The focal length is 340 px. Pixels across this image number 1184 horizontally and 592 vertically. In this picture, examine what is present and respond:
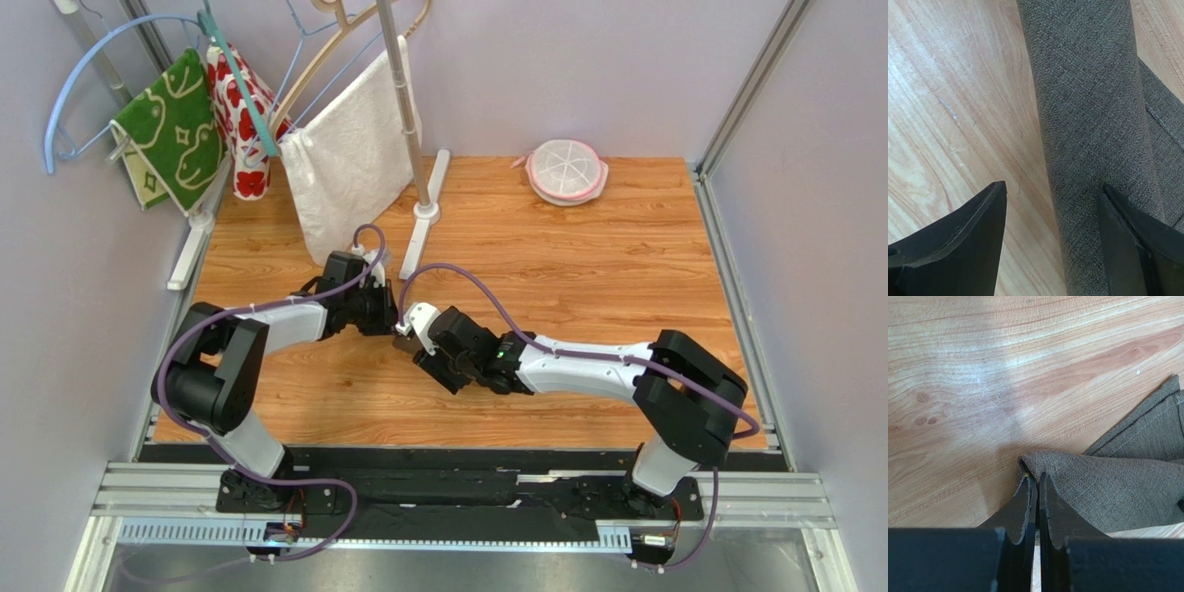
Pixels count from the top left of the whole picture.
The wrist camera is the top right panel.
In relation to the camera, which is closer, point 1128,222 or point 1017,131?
point 1128,222

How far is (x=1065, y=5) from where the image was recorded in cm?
13.6

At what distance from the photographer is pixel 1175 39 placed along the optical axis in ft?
0.582

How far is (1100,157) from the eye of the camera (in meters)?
0.141

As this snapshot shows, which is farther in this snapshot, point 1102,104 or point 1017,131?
point 1017,131

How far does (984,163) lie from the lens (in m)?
0.180

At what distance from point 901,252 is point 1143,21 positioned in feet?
0.523

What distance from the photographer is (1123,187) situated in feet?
0.474

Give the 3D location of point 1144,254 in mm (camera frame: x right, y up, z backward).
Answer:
(25, -24, -74)

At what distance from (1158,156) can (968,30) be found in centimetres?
12.1

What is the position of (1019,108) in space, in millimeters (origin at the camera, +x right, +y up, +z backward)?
(-8, 21, -177)

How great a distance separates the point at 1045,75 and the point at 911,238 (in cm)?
8.2

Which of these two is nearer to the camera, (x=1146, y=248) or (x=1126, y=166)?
(x=1146, y=248)

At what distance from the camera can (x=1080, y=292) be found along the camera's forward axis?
147 millimetres

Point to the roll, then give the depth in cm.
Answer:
(1091,84), 13.9 cm

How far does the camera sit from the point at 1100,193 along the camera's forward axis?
0.138 metres

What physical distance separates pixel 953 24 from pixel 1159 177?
0.448ft

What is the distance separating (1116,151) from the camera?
0.467 ft
